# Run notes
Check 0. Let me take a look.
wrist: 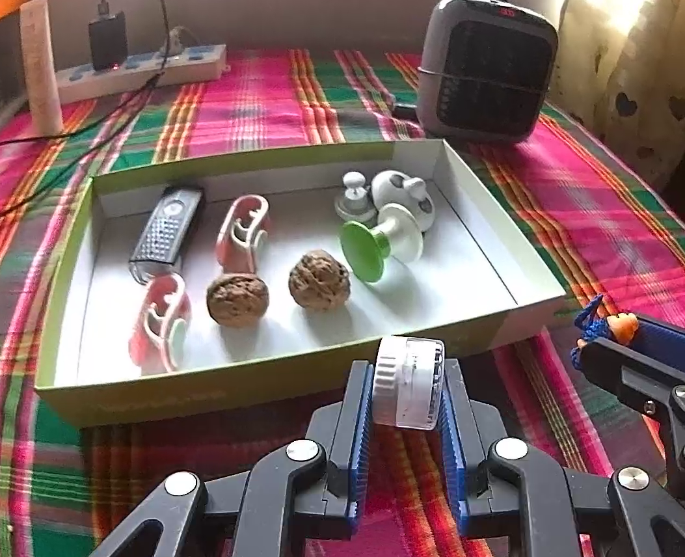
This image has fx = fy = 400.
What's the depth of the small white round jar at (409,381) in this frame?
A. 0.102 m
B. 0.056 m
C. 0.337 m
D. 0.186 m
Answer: A
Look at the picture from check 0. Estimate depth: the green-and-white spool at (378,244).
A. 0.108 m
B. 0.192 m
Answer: B
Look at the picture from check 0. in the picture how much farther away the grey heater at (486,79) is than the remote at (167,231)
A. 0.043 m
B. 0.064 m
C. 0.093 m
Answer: C
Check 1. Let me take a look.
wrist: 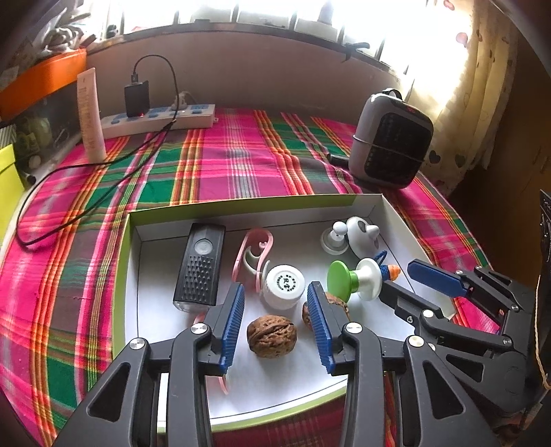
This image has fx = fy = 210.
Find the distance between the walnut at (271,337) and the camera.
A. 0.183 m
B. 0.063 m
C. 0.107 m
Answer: C
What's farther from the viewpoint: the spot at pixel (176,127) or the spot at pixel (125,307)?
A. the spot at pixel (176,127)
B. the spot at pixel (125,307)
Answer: A
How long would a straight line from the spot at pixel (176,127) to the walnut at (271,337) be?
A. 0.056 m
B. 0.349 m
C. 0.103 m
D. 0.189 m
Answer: B
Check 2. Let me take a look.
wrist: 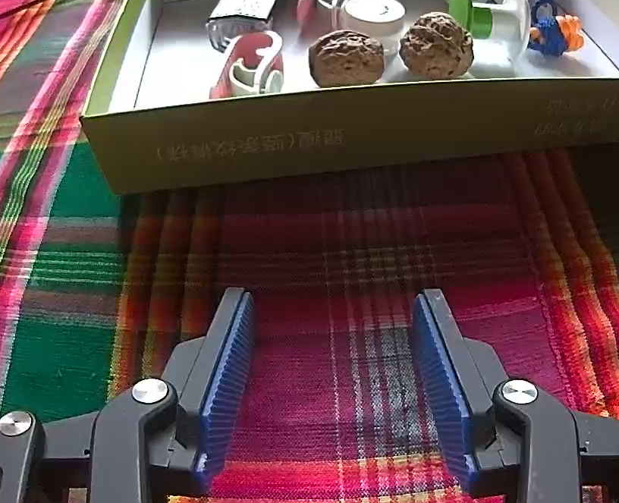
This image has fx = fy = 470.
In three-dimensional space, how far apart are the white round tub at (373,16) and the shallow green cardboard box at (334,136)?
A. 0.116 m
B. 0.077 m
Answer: B
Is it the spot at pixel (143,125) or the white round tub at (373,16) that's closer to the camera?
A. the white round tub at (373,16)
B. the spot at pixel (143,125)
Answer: B
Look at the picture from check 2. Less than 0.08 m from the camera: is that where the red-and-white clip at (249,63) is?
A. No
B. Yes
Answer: A
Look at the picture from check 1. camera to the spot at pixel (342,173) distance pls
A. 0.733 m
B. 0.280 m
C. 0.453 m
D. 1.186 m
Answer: B
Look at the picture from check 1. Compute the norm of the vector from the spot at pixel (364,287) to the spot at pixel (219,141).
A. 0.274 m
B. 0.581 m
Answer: A
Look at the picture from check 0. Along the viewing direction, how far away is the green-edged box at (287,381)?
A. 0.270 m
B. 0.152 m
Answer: B
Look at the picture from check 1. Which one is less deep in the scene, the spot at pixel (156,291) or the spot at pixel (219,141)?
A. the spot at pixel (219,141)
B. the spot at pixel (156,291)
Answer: B
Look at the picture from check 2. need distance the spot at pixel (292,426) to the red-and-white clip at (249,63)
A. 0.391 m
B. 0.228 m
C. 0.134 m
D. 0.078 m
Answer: C
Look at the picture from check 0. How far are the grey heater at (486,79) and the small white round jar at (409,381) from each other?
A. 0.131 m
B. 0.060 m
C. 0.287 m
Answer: C
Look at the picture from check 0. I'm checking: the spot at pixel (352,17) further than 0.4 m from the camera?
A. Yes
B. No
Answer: A
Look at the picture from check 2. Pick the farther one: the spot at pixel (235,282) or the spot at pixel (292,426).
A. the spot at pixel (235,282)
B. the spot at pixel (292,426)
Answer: A
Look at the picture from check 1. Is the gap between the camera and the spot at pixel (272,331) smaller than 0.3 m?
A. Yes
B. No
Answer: A
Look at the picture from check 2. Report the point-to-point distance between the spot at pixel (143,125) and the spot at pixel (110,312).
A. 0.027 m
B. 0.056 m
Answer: B
